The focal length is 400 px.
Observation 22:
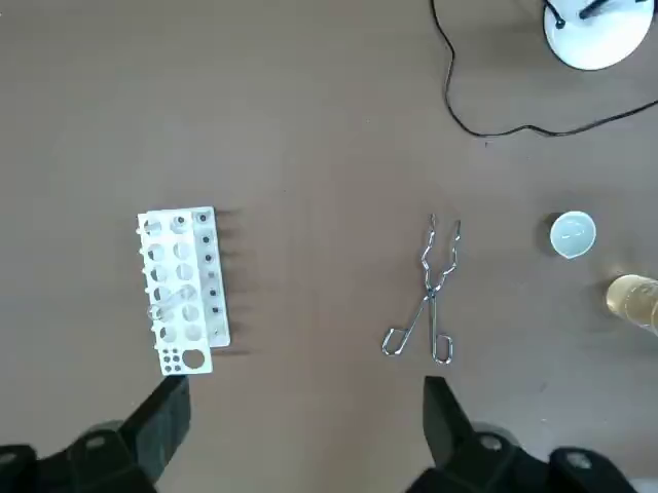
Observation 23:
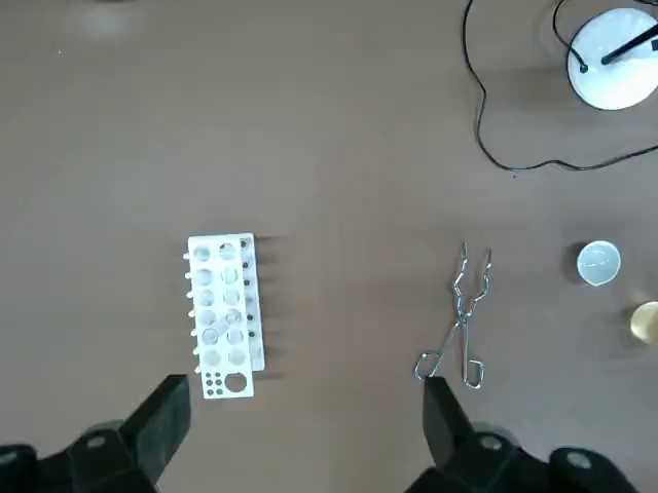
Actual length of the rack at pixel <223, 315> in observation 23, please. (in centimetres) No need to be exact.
22 cm
